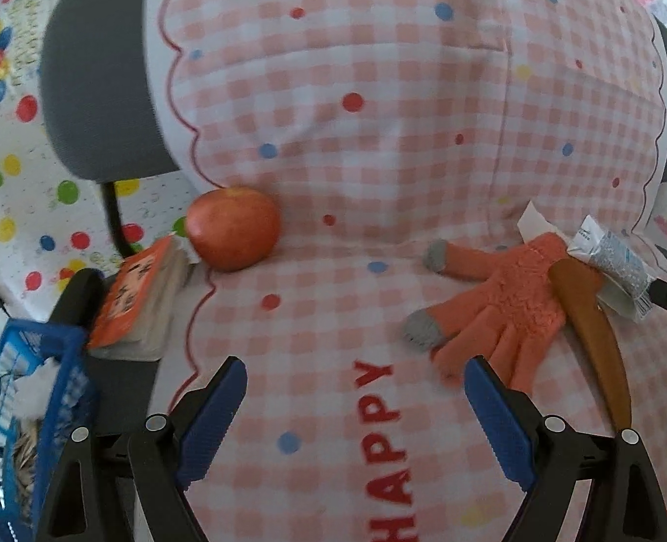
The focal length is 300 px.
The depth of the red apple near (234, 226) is 224 mm.
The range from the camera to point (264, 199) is 244 mm.
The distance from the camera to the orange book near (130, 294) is 198 mm.
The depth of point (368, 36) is 157 mm.
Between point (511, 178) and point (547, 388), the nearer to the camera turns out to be point (547, 388).
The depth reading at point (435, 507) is 106 mm.
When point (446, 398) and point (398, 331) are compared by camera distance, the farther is point (398, 331).
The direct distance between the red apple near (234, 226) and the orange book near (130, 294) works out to 100 mm.
